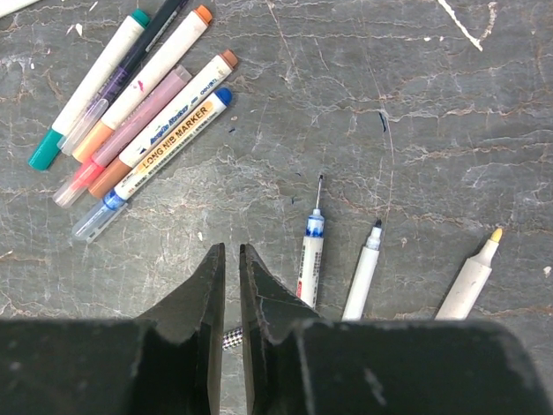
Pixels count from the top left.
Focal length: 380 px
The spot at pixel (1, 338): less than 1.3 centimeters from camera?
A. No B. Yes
A

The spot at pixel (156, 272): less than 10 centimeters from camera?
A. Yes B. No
B

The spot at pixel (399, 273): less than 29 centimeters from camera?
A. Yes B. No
A

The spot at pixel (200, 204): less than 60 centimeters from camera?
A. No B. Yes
B

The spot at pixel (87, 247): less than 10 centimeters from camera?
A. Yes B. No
B

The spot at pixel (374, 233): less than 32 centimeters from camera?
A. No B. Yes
B

